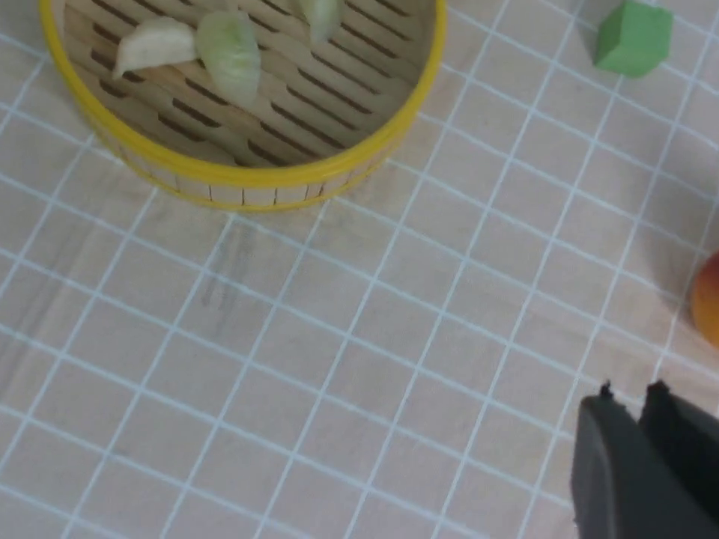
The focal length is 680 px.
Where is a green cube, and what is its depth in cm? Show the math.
Pixel: (633, 40)
Endpoints: (599, 30), (669, 49)
Size in the image = √((669 − 599)² + (49 − 30)²) = 73 px
Physical size ≈ 4.8 cm
Distance = focal length × physical size / size in the image = 680 × 4.8 / 73 = 44.7 cm
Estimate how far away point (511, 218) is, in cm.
44.6
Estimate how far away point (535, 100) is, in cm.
46.4
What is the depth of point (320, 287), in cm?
42.0
